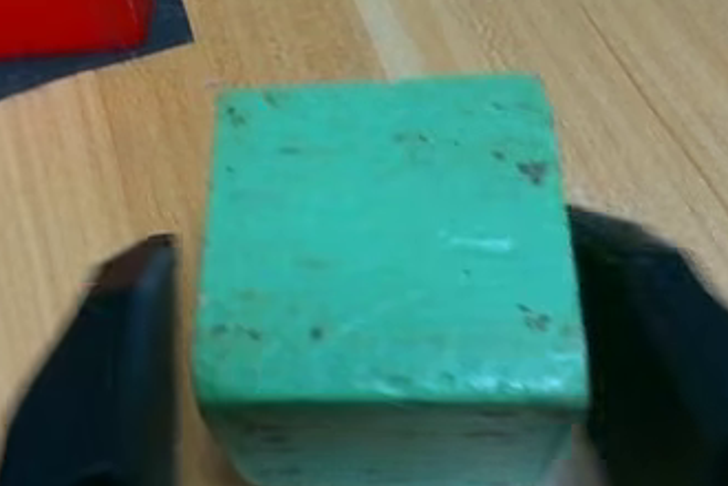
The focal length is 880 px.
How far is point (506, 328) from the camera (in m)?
0.090
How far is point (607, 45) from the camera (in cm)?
15.4
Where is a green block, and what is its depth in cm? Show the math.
Position in the image: (389, 321)
Opposite edges: (200, 293), (575, 280)
Apparent size = √((575 - 200)² + (293 - 280)²) = 375 px
Real size ≈ 3.9 cm
Distance from the camera = focal length · real size / apparent size = 880 · 3.9 / 375 = 9.2 cm
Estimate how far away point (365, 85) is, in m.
0.106
